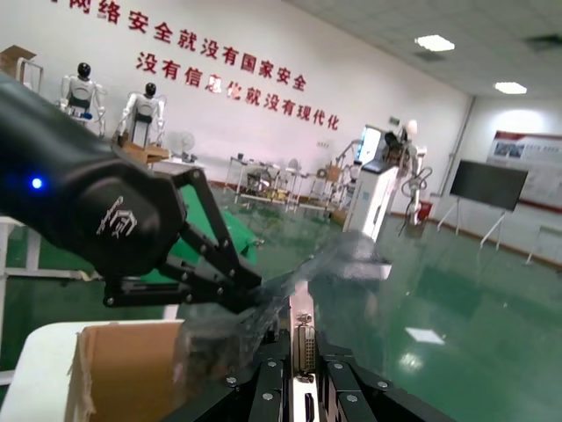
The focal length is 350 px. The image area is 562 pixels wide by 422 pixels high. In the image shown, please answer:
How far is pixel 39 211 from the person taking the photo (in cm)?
20.2

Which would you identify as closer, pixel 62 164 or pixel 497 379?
pixel 62 164

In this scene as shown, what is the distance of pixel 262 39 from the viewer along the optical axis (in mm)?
6231

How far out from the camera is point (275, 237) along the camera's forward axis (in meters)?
4.370

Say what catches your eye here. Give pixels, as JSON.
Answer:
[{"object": "thin dark graphics card", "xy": [304, 346]}]

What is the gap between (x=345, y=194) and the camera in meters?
6.474

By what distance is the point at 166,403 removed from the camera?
1.605ft

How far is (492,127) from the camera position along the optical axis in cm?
679.6

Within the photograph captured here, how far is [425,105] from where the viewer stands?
7490 mm

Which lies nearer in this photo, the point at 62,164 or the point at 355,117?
the point at 62,164

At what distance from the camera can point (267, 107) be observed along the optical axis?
6.571 metres

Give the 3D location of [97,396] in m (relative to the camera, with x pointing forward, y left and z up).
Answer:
(0.435, 0.238, -0.235)

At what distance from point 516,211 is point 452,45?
3.148 metres

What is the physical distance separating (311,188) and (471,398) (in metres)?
5.145

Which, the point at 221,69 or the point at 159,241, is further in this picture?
the point at 221,69

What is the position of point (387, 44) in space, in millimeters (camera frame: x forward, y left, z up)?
(6595, -2024, 3258)

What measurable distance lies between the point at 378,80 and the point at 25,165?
7.684 metres

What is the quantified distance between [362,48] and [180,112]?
12.424ft
